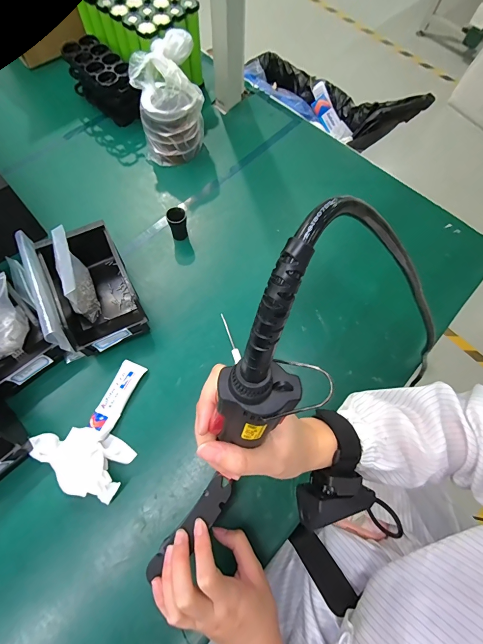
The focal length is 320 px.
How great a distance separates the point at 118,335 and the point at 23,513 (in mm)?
254

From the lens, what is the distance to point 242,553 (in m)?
0.334

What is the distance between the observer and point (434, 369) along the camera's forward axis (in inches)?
53.06

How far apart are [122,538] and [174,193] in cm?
55.7

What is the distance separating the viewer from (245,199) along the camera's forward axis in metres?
0.604

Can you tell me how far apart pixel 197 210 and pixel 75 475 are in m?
0.460

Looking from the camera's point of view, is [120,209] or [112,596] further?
[120,209]

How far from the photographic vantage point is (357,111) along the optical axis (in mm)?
935

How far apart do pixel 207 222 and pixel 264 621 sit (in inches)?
21.77

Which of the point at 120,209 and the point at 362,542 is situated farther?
the point at 120,209

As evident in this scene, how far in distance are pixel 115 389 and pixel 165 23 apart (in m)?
0.641

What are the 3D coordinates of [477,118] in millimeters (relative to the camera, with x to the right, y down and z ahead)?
(1453, -1254, 1965)

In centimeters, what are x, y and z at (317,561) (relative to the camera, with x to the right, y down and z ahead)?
(8.8, 27.8, 37.1)

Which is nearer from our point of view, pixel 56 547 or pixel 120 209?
pixel 56 547

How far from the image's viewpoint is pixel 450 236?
0.582 meters

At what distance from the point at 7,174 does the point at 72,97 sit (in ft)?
0.769

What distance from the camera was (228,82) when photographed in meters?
0.636

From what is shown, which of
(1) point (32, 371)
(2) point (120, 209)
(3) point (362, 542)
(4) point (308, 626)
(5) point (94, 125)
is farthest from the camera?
(5) point (94, 125)

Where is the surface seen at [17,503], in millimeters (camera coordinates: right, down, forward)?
(-293, 238, 418)

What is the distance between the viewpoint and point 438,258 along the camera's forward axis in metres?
0.571

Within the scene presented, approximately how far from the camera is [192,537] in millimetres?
304

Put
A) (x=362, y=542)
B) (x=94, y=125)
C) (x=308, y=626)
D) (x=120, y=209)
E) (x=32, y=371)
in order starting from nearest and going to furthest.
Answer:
(x=308, y=626)
(x=362, y=542)
(x=32, y=371)
(x=120, y=209)
(x=94, y=125)

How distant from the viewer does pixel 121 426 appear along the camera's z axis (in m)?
0.441
